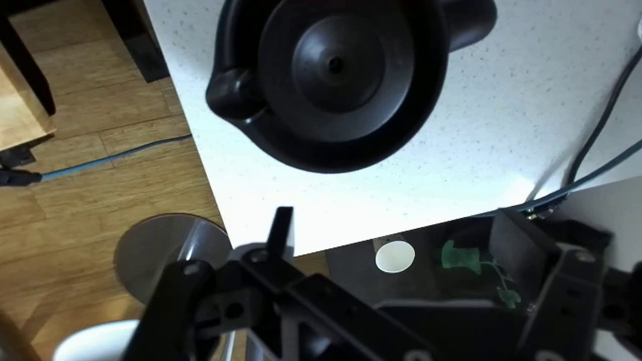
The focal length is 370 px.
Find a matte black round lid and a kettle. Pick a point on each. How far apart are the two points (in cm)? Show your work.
Matte black round lid: pixel (337, 51), depth ≈ 20.6 cm
Kettle: pixel (328, 74), depth ≈ 21.1 cm
Offset across the image ≈ 1.2 cm
Depth offset = 21.1 - 20.6 = 0.5 cm
Total distance = √(offset across the image² + depth offset²) = √(1.2² + 0.5²) = 1.3 cm
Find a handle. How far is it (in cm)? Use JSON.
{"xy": [464, 23], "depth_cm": 22.1}
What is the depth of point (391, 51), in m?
0.209
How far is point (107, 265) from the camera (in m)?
1.417
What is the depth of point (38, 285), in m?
1.410
